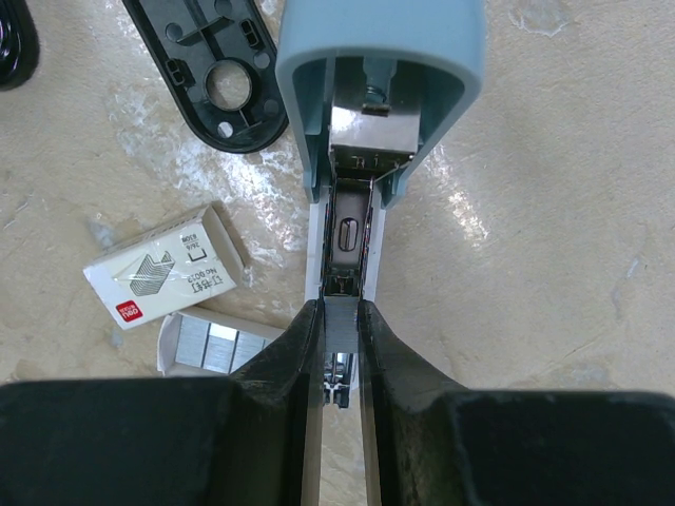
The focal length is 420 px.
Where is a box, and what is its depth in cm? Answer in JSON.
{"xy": [184, 263], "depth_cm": 16.0}
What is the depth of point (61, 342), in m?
0.192
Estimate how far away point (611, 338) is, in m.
0.194
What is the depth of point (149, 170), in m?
0.164
